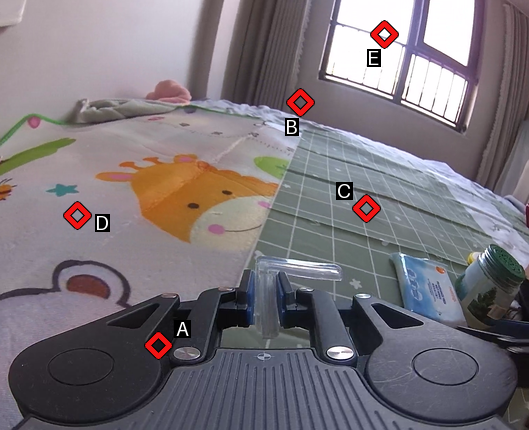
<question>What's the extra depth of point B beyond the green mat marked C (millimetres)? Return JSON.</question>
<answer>{"result_mm": 1539}</answer>
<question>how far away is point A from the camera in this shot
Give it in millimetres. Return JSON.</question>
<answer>{"result_mm": 68}</answer>
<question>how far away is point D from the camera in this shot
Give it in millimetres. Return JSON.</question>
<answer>{"result_mm": 232}</answer>
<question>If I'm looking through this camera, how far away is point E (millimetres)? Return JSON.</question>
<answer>{"result_mm": 1580}</answer>
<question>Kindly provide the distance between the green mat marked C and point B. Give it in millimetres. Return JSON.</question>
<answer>{"result_mm": 1782}</answer>
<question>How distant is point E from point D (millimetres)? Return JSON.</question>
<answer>{"result_mm": 2335}</answer>
